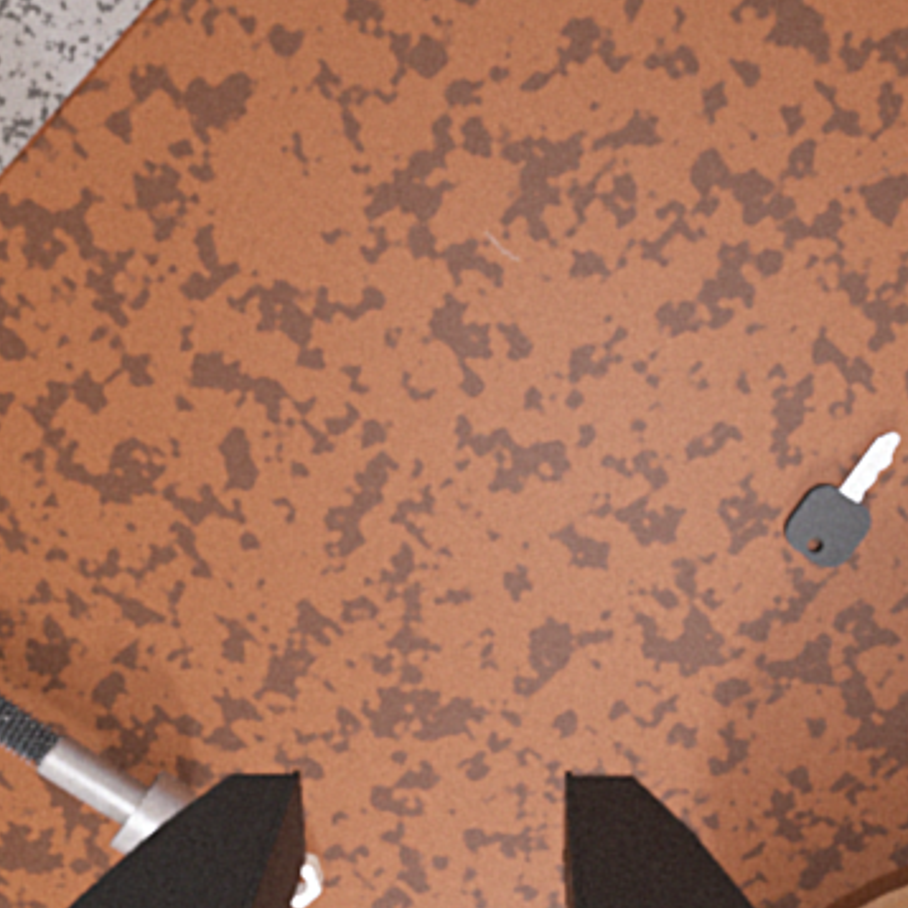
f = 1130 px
The left/right gap between the gripper fingers and the bolt measures 0.11 m to the left.
Of the point at 675,565 and the point at 120,189, the one the claw is nearest to is the point at 675,565.
Relative to my fingers, the key is on my right.
The axial distance from the jaws to the bolt is 0.13 m.
